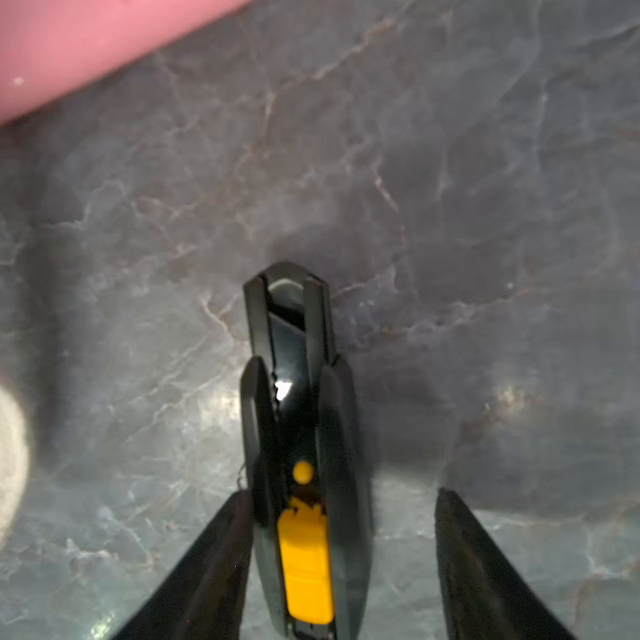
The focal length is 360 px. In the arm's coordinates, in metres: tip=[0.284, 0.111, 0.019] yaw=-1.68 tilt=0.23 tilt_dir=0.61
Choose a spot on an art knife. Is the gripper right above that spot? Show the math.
Art knife: at (302, 422)
Going straight down, the gripper lands at: (342, 516)
Gap right in the image ≈ -0.011 m
Gap up in the image ≈ 0.026 m
Image right, in the arm's axes = (cos(yaw), sin(yaw)) = (cos(-1.68), sin(-1.68)) = (-0.109, -0.994)
Image up, in the arm's axes = (-sin(yaw), cos(yaw)) = (0.994, -0.109)
Move = gap right · image right + gap up · image up = -0.011 · (-0.109, -0.994) + 0.026 · (0.994, -0.109) = (0.027, 0.008) m
Goal = tip + move = (0.284, 0.111) + (0.027, 0.008) = (0.311, 0.119) m
Length of the move = √(0.027² + 0.008²) = 0.028 m
Lined up (within 0.02 m)? 0.028 ≥ 0.02, so no
